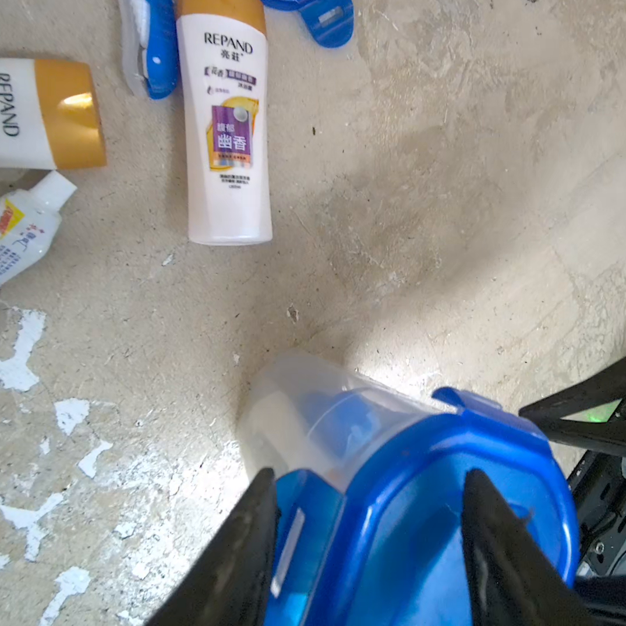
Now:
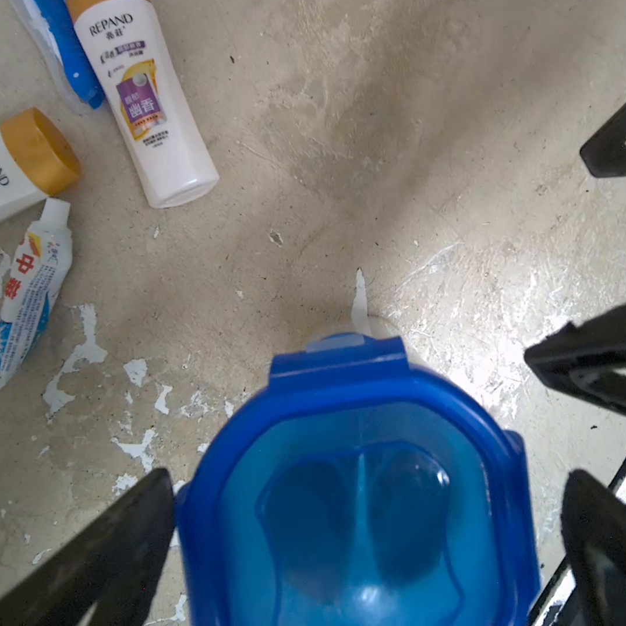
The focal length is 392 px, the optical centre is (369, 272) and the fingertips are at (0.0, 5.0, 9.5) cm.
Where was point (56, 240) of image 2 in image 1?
[43, 225]
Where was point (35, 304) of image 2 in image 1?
out of view
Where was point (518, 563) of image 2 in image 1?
out of view
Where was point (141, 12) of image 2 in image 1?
[261, 49]
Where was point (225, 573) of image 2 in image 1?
out of view
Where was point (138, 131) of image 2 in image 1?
[218, 163]
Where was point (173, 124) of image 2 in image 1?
[256, 173]
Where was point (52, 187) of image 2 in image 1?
[69, 163]
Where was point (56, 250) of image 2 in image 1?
[34, 236]
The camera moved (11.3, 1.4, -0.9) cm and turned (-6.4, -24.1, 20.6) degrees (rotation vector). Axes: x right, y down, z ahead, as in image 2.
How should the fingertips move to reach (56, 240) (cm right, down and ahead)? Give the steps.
Match in image 1: (43, 225)
Lens distortion: small
Corrected for the turn = (43, 225) rotated by (6.4, 24.1, -20.6) degrees = (252, 264)
Shift in x = 252 − 56 = 196 px
Pixels from centre = 252 − 369 = -117 px
Depth = (focal length × move right − pixels from centre × move ahead) / shift = (392 × 11.3 − (-117) × (-0.9)) / 196 = (4429.6 − 105.3) / 196 = 4324.3 / 196 = 22.1 cm
Right of the camera = (x − centre x) × depth / focal length = (56 − 369) × 22.1 / 392 = -17.6 cm
Down from the camera = (y − centre y) × depth / focal length = (240 − 272) × 22.1 / 392 = -1.8 cm
Offset = (right, down, depth) − fingertips = (-17.6, -1.8, 22.1) − (0.0, 5.0, 9.5) = (-17.6, -6.8, 12.6) cm
Would the fingertips close on that exact spot? no
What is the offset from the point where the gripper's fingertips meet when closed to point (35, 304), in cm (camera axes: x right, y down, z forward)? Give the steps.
Match in image 1: out of view, so can't triangulate
Depth ≈ 21.9 cm
Right of the camera ≈ -18.7 cm
Down from the camera ≈ 1.6 cm
Offset = (right, down, depth) − fingertips = (-18.7, 1.6, 21.9) − (0.0, 5.0, 9.5) = (-18.7, -3.4, 12.4) cm
Would the fingertips close on that exact spot? no
